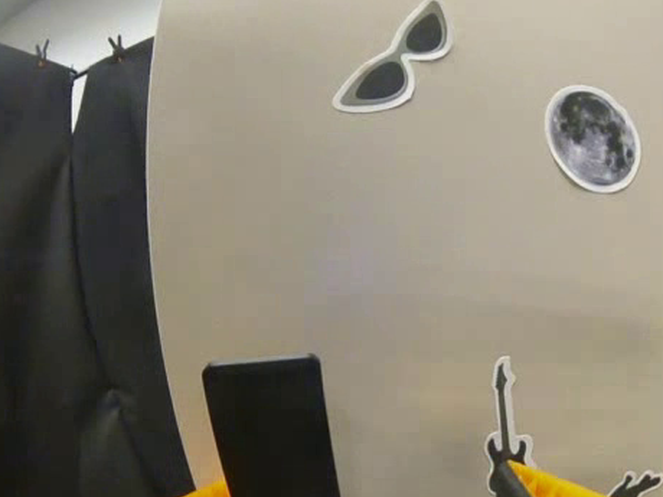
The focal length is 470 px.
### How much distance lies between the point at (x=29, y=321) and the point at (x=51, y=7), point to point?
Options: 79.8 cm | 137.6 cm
137.6 cm

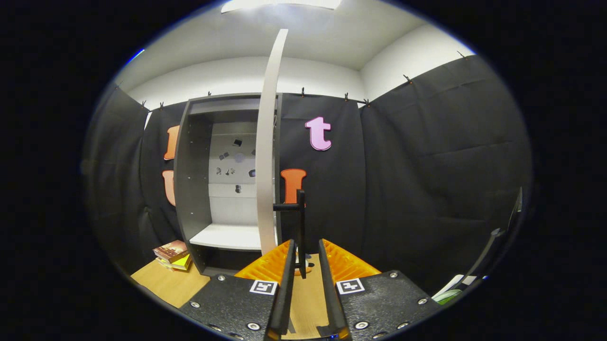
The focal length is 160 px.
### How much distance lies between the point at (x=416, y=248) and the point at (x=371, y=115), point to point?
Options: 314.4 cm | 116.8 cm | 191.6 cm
116.8 cm

